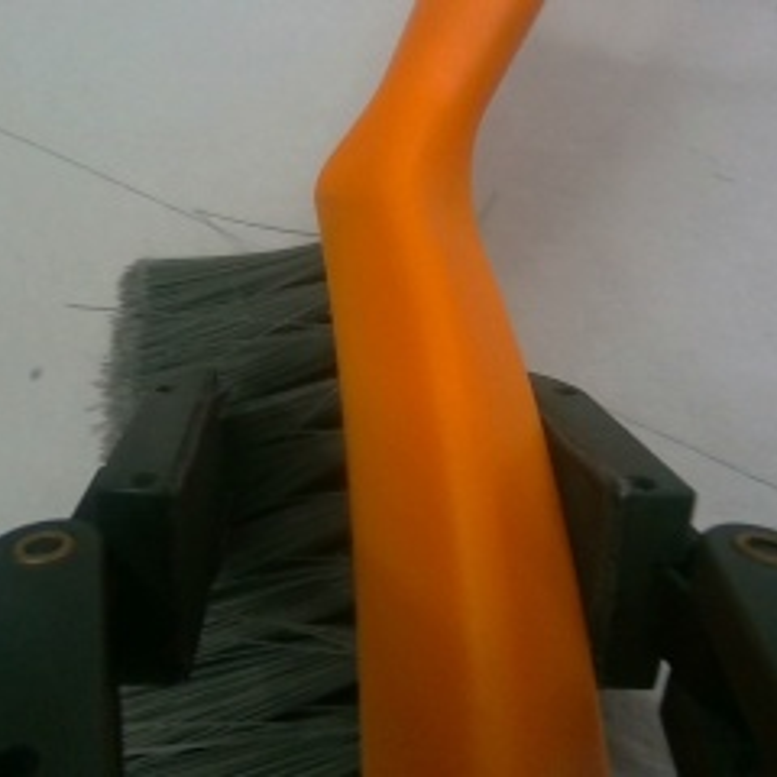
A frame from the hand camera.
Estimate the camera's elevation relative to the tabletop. The camera is at 4.6 inches.
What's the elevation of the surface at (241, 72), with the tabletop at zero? Its height is 0.0 inches.
